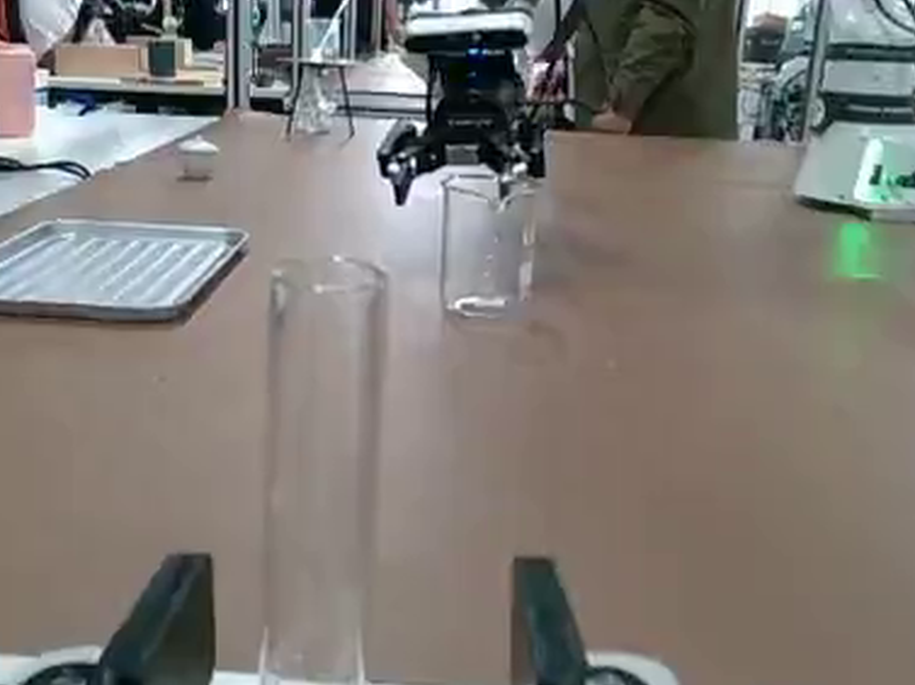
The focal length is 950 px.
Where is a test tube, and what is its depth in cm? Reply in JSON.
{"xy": [326, 302], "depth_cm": 14.8}
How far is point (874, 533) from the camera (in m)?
0.428
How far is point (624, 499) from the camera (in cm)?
44.7
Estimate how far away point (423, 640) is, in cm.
34.0
